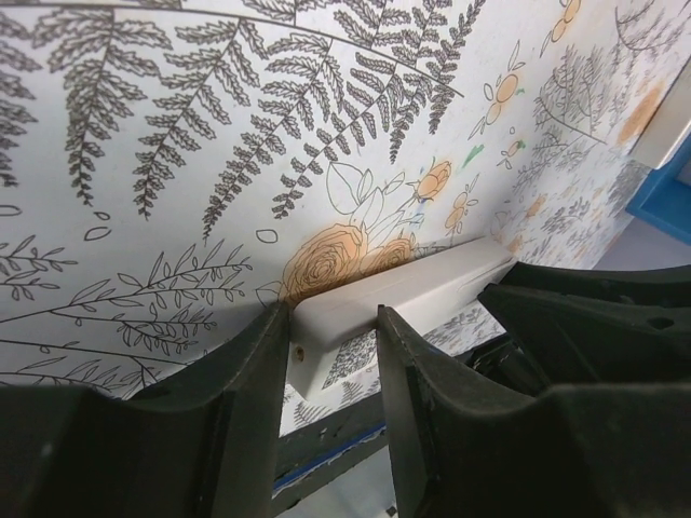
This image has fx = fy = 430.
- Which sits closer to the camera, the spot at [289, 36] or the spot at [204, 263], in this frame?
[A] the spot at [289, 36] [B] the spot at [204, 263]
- A
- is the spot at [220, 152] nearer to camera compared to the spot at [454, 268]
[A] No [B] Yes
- B
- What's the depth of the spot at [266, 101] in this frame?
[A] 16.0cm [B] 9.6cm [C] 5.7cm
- B
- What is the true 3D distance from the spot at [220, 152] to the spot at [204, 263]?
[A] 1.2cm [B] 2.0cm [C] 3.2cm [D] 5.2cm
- C
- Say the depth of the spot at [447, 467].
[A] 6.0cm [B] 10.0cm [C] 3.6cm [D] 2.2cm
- A
